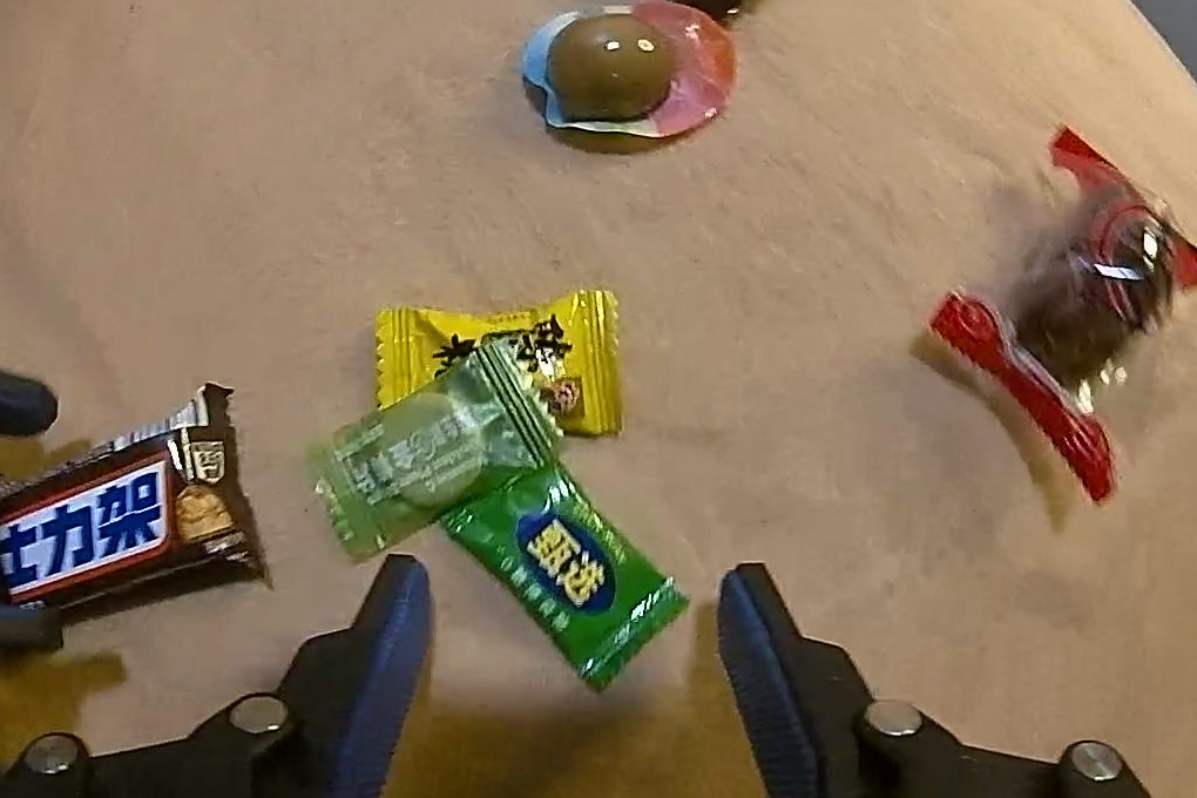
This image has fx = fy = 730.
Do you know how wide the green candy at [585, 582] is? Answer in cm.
2.2 cm
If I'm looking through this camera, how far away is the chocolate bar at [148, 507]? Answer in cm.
11.9 cm
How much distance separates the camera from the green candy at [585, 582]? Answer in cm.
13.2 cm
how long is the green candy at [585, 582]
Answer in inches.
1.6 in
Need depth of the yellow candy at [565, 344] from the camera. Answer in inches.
5.4 in
